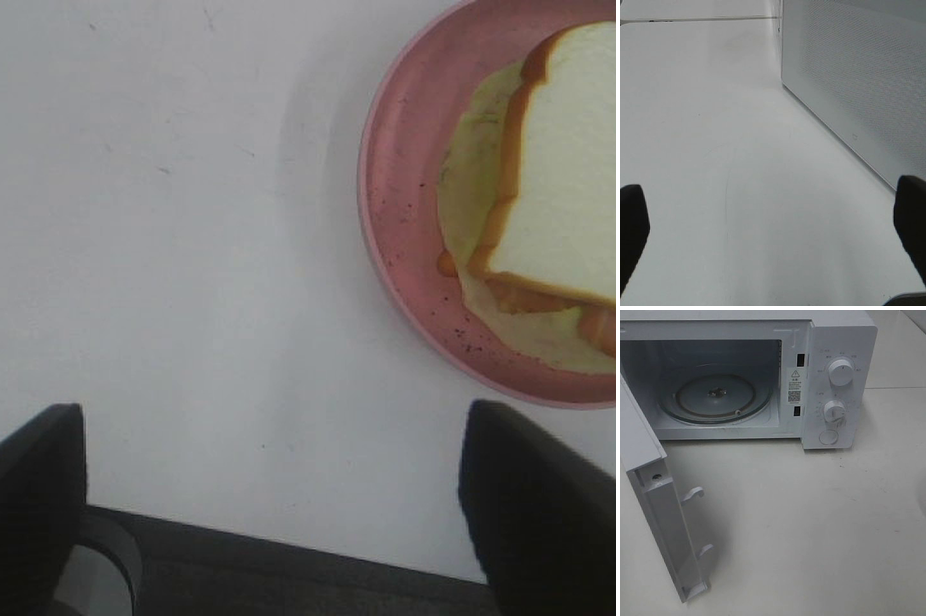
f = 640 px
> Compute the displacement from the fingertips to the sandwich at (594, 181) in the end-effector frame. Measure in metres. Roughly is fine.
Right 0.15 metres, up 0.01 metres and forward 0.18 metres.
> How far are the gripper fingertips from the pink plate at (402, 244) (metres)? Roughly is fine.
0.22 metres.
